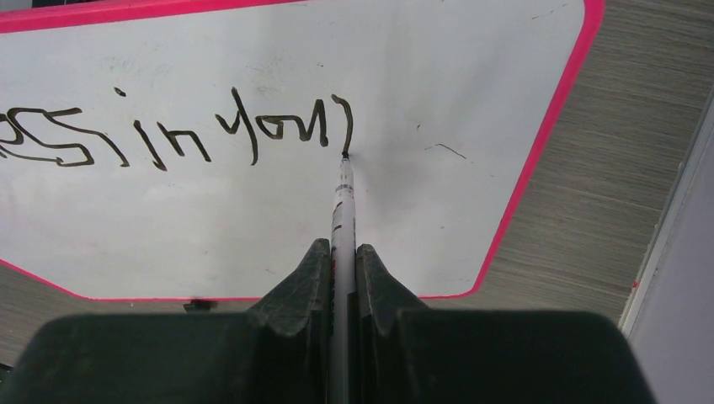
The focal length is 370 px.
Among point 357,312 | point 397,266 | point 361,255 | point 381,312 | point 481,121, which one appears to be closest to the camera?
point 381,312

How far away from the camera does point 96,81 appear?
153mm

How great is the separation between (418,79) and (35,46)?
0.491ft

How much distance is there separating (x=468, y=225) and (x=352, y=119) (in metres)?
0.118

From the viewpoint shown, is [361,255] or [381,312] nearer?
[381,312]

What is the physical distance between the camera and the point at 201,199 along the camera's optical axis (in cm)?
22.8

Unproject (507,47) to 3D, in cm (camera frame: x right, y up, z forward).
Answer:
(5.7, 5.9, 13.3)

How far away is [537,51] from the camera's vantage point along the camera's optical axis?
13.4 cm

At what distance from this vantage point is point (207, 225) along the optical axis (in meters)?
0.256

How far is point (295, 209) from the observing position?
0.233m

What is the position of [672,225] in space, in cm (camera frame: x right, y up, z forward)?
(31.3, -1.8, 35.2)

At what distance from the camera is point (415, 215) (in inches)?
9.14

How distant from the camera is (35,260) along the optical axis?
313mm

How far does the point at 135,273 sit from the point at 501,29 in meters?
0.345

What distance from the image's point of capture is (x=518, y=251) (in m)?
0.366

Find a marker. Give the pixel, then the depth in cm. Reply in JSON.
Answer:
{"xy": [343, 198], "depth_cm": 15.7}

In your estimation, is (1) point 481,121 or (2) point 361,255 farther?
(1) point 481,121

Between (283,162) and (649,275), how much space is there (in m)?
0.380
